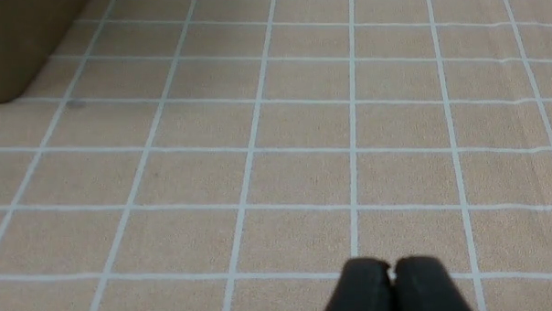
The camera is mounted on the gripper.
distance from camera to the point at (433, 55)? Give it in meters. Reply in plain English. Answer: The estimated depth of the point at (433, 55) from the camera is 0.484 meters.
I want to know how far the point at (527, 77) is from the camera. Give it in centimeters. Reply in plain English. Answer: The camera sees the point at (527, 77) at a depth of 46.3 centimeters.
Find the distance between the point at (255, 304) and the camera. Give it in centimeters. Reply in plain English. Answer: The depth of the point at (255, 304) is 34.1 centimeters.
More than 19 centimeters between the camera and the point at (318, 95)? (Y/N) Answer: Y.
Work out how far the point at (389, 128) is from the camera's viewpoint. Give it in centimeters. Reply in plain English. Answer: The range from the camera to the point at (389, 128) is 42.9 centimeters.
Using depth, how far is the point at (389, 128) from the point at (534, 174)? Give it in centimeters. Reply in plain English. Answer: The segment joining the point at (389, 128) and the point at (534, 174) has a length of 7.8 centimeters.
